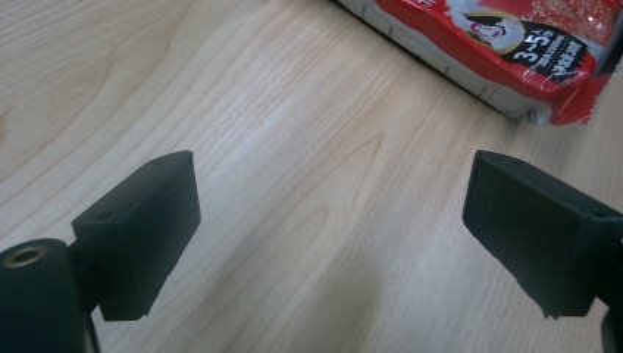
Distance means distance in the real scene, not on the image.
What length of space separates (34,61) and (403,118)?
0.18 m

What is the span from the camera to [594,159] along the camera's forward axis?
17.6 cm

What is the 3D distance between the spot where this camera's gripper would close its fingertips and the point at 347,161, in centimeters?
4.4

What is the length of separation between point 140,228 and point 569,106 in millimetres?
178

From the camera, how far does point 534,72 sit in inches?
5.99

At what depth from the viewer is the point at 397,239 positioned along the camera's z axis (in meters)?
0.13

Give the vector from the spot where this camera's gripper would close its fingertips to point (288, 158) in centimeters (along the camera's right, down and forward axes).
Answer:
(-1.5, -0.4, 3.7)

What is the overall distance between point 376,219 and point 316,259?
0.03 metres

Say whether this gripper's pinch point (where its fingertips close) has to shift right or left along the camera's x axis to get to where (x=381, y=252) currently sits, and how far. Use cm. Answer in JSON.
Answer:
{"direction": "right", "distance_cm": 2.4}

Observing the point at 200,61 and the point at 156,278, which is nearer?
the point at 156,278

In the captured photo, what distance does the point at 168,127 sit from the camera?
0.469 feet

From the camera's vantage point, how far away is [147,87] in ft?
0.50

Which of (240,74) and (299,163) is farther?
(240,74)

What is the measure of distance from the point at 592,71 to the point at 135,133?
0.21 metres

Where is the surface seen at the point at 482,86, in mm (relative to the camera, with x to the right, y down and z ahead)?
(91, -48, 169)

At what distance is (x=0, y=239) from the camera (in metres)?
0.11

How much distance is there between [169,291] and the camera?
0.364ft

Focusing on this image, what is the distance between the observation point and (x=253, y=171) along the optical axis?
139 mm

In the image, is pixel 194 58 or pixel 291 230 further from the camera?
pixel 194 58

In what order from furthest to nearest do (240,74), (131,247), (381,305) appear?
1. (240,74)
2. (381,305)
3. (131,247)

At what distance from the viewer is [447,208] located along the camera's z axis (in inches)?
5.72

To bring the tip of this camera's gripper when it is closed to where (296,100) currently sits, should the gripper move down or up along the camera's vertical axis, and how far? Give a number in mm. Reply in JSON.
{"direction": "up", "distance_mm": 34}

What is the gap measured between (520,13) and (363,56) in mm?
85

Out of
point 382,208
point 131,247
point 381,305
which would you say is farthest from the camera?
point 382,208

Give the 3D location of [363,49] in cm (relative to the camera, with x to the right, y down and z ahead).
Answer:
(3.1, -7.6, 19.0)

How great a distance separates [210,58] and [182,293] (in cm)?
11.8

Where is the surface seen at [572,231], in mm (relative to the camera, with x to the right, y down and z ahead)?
(51, 11, 62)
